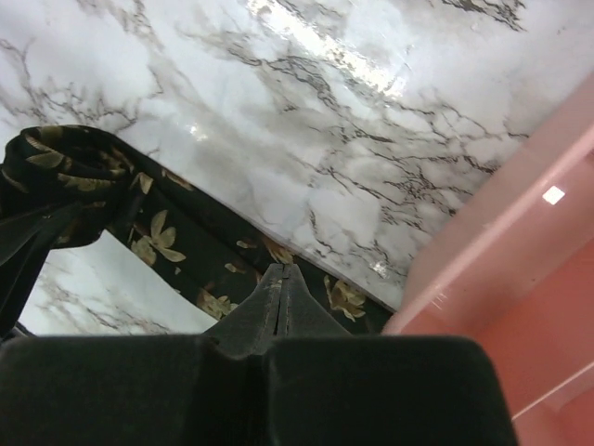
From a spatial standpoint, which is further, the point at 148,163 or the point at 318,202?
the point at 148,163

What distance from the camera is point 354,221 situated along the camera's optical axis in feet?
0.682

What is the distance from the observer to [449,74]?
0.577ft

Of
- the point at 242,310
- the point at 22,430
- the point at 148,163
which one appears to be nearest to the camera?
the point at 22,430

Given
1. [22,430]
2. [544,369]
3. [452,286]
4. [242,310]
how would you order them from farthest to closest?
[452,286]
[544,369]
[242,310]
[22,430]

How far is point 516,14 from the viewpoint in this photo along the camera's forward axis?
162 mm

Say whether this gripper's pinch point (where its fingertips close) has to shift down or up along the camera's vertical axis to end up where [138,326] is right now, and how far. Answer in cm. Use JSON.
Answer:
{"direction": "down", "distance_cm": 5.8}

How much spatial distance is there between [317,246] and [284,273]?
0.286 feet

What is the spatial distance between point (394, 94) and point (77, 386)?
0.611 ft

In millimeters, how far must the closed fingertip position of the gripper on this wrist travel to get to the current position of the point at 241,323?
63

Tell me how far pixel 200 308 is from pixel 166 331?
4.5cm

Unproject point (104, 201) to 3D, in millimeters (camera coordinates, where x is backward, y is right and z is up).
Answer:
(-216, -116, 14)

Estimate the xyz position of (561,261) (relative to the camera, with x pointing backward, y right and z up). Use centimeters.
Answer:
(-18.0, 13.1, -1.8)

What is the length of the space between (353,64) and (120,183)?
15.2 cm

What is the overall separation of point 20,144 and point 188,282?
0.119 m

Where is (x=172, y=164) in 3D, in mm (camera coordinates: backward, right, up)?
(-233, -81, 38)

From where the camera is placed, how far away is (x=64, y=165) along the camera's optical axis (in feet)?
0.601

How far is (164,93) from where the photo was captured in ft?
0.727

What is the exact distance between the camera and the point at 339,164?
20.2 centimetres

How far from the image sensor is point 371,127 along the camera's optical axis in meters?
0.192

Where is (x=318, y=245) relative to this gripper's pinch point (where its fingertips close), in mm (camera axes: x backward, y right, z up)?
(-69, 18, 7)

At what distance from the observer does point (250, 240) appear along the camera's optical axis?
0.738 feet

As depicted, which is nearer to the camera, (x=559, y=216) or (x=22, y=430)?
(x=22, y=430)

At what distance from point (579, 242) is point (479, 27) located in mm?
114

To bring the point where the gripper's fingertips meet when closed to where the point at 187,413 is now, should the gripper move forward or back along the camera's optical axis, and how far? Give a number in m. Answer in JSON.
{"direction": "back", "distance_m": 0.115}

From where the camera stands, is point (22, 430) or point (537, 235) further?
point (537, 235)

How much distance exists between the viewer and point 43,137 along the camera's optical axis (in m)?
0.183
